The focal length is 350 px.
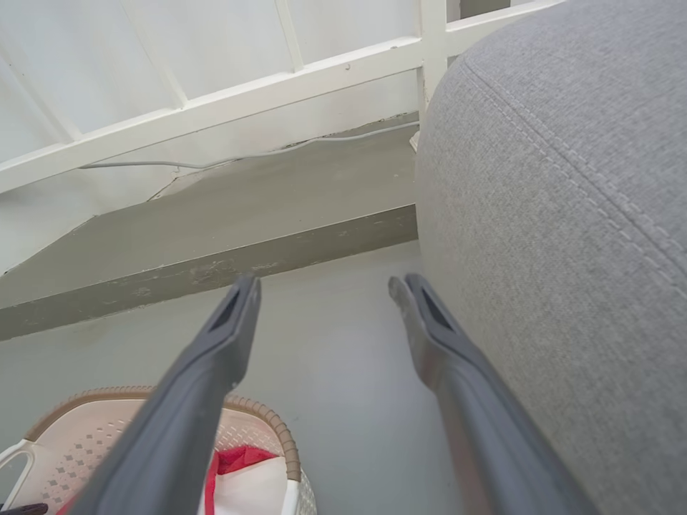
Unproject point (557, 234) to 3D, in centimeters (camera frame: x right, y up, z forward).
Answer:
(8.5, 0.9, 14.4)

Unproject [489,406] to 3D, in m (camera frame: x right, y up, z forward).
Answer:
(0.027, -0.028, 0.068)

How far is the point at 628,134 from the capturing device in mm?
138

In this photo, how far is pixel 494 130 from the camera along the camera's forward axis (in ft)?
0.649

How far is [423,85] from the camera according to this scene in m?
0.557

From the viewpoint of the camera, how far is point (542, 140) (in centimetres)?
16.7

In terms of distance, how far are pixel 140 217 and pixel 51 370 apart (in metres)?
0.321

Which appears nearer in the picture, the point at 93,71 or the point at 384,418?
the point at 384,418

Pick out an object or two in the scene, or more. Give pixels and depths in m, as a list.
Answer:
- grey sofa [610,214]: 0.128 m

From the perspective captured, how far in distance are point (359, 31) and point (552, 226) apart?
72.2 centimetres

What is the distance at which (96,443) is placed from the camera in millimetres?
337

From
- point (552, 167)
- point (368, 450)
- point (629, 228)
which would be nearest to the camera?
point (629, 228)

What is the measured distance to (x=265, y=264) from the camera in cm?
57.6

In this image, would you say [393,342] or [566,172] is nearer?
[566,172]

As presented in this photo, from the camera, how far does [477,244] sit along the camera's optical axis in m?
0.197

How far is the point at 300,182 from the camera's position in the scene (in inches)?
25.54

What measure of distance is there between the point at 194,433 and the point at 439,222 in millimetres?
225

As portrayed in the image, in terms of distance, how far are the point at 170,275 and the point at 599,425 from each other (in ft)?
1.916
